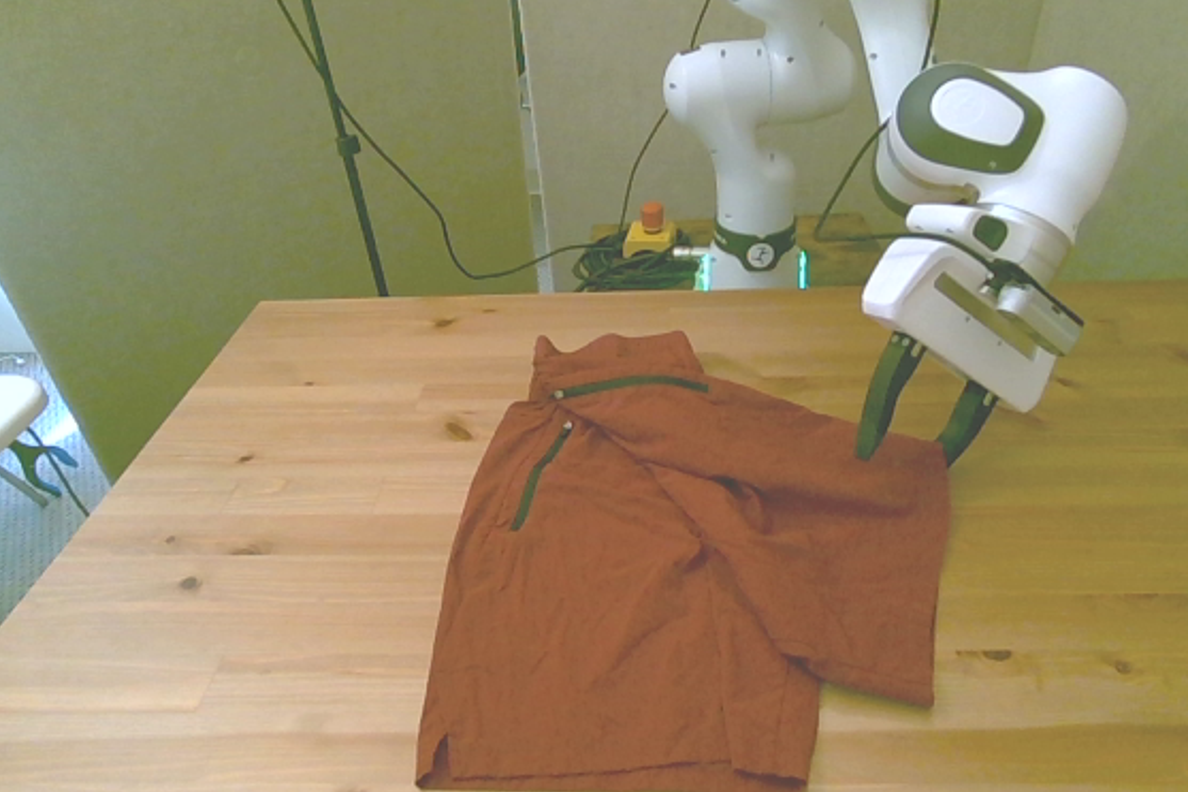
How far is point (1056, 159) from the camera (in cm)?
63.8
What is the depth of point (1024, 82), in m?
0.66
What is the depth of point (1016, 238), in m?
0.63
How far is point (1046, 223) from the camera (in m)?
0.64
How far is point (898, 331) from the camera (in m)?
0.65
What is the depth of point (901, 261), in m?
0.63
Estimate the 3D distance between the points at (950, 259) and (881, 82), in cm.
24.1
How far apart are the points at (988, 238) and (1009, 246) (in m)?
0.02
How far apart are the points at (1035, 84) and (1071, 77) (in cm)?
2.6
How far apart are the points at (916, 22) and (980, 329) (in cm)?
31.0
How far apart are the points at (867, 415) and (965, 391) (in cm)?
10.5
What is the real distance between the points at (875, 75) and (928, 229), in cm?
22.3
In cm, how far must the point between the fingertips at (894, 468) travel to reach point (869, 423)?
5.3
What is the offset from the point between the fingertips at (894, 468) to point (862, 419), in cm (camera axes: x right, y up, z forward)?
-3.1, 4.1, -1.7
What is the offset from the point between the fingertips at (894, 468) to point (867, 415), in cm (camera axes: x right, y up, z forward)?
-2.8, 4.5, -2.0
